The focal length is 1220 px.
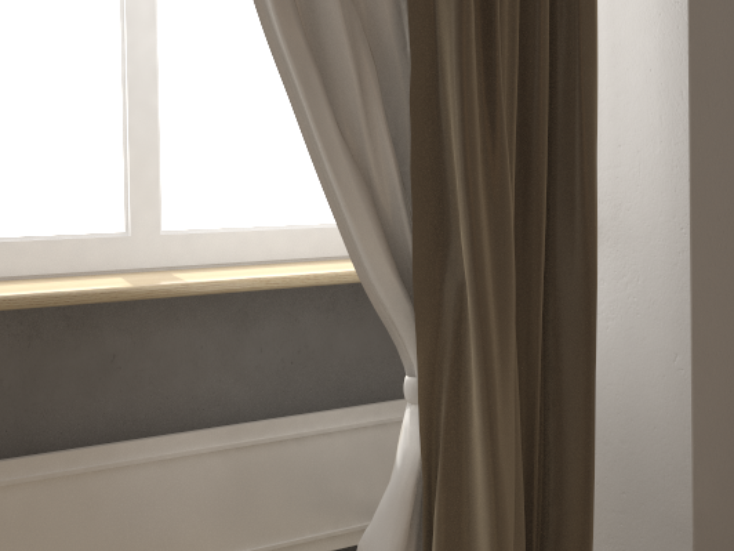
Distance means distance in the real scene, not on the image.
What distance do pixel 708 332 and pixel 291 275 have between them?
3.09 feet

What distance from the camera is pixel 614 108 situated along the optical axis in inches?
110

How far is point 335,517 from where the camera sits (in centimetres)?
310

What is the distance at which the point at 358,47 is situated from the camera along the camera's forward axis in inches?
90.6

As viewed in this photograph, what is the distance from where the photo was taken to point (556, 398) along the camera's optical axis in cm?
258

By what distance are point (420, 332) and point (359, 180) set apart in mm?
314

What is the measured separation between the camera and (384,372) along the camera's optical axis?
3308 millimetres

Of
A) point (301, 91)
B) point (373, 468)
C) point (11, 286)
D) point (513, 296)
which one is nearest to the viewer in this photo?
point (301, 91)

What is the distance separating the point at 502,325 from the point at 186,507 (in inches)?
36.7

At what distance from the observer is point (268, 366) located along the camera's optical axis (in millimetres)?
3089

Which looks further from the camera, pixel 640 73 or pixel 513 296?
pixel 640 73

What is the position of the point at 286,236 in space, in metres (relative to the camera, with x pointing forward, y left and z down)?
(3.23, 0.21, -0.10)

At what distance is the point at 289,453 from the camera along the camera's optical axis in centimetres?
301

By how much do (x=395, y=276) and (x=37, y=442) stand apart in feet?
3.08

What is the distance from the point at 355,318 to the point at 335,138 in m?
1.02

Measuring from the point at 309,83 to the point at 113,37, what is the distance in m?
0.89

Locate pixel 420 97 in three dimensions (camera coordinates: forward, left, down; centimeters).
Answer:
(233, -10, -34)

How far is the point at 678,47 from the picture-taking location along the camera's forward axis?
2640 millimetres

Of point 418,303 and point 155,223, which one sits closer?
point 418,303

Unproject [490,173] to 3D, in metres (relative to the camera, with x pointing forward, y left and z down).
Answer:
(2.39, -0.24, -0.20)

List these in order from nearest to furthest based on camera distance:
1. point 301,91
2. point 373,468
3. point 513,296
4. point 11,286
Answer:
point 301,91, point 513,296, point 11,286, point 373,468

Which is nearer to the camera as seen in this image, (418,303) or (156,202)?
(418,303)

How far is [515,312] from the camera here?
8.46 ft
